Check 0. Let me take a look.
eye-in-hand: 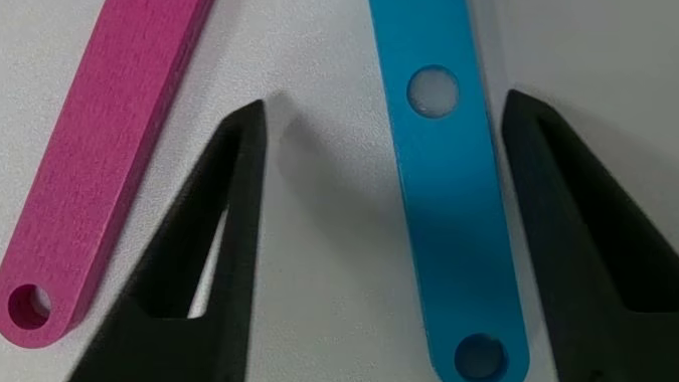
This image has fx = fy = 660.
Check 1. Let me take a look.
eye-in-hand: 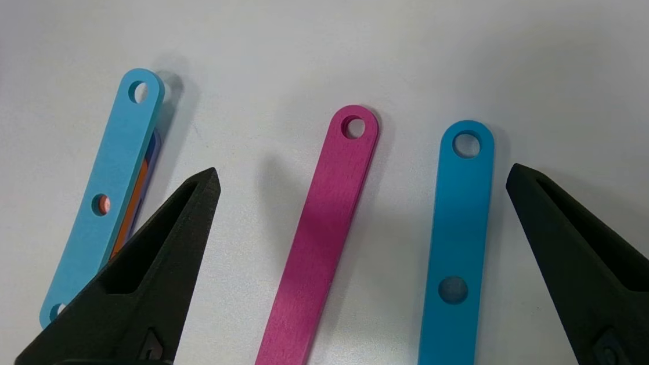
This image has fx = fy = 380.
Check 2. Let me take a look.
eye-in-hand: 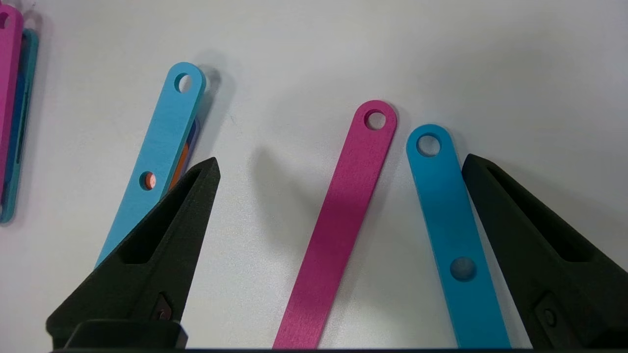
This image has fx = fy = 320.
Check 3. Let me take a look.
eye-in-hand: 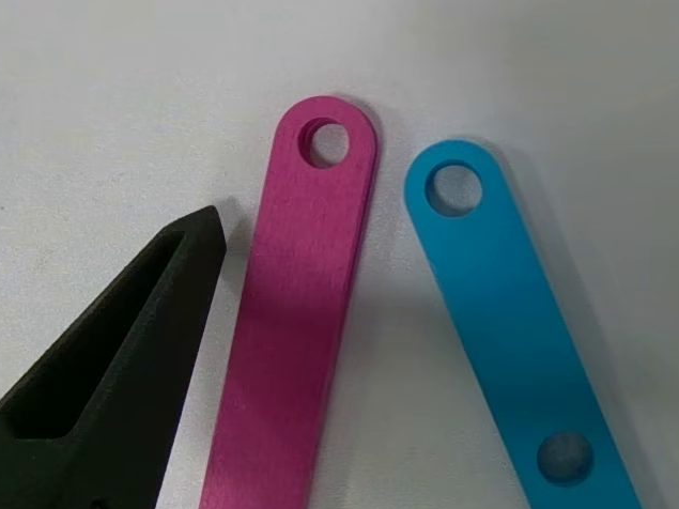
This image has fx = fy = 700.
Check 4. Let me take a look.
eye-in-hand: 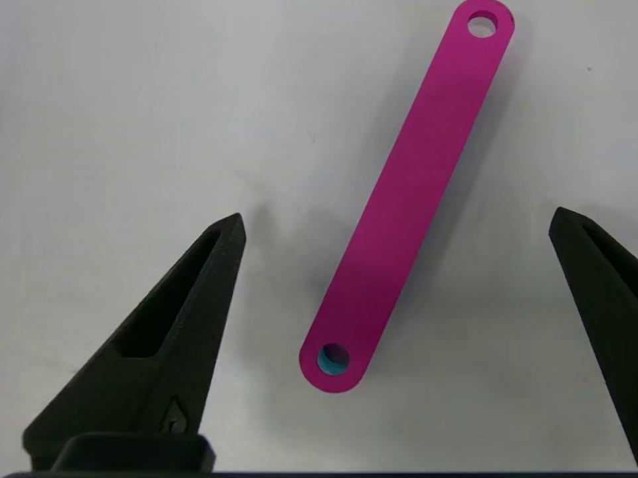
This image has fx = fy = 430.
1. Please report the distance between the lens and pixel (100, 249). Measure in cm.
approximately 15.7 cm
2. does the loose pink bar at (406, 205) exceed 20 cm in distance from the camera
no
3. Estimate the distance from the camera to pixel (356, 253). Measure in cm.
approximately 12.8 cm
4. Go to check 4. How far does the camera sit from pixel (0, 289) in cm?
approximately 16.1 cm
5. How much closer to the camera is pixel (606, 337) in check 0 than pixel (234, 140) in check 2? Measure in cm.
6.8 cm
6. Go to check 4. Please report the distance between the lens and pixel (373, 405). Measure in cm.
approximately 13.3 cm
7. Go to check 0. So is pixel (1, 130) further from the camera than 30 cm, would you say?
no
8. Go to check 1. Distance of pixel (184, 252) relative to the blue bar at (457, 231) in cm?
approximately 8.7 cm
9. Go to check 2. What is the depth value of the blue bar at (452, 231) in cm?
approximately 12.6 cm
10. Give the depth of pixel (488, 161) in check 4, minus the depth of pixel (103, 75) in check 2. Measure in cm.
-3.8 cm
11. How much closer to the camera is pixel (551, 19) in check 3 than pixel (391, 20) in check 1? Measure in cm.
2.3 cm
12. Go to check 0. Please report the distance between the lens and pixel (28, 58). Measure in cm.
approximately 13.6 cm
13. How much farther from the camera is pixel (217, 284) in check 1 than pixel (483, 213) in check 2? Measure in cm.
4.6 cm
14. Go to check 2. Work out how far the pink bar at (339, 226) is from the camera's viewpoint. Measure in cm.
approximately 13.7 cm
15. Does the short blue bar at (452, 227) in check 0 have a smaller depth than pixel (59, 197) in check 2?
yes
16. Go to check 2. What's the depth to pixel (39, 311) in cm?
approximately 17.9 cm
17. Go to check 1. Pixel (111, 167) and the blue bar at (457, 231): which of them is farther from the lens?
pixel (111, 167)
